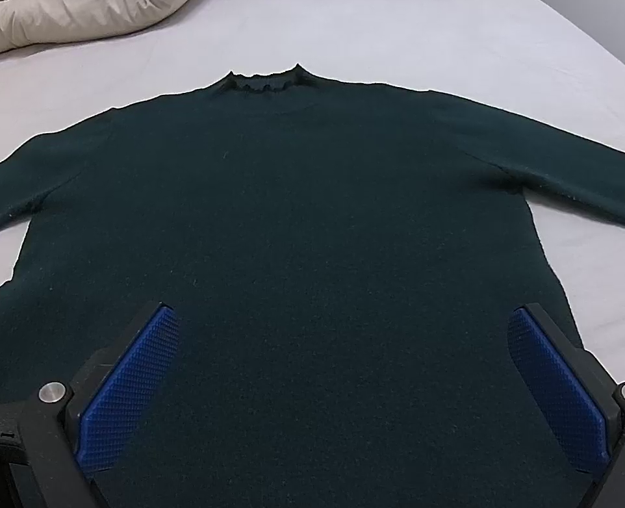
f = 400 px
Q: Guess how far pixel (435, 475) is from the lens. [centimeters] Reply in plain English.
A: Pixel (435, 475) lies at roughly 21.5 cm from the camera.
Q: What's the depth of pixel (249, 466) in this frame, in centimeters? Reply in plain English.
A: The z-distance from the camera to pixel (249, 466) is 22.3 cm.
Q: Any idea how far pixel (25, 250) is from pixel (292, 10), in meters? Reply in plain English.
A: Going straight from pixel (25, 250) to pixel (292, 10) covers 0.643 m.
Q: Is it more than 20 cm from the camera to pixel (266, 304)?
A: yes
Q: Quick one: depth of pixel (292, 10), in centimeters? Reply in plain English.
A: The distance from the camera to pixel (292, 10) is 69.1 cm.
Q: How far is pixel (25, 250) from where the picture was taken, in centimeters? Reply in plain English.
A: The camera is separated from pixel (25, 250) by 33.0 cm.
